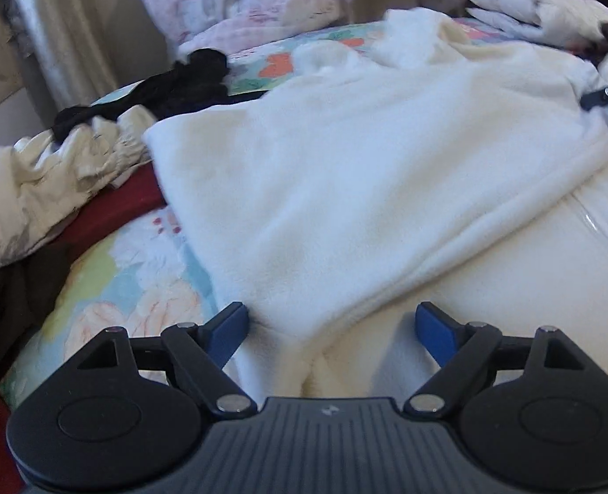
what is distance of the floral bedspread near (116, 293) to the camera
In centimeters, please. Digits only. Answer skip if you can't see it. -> 20.2
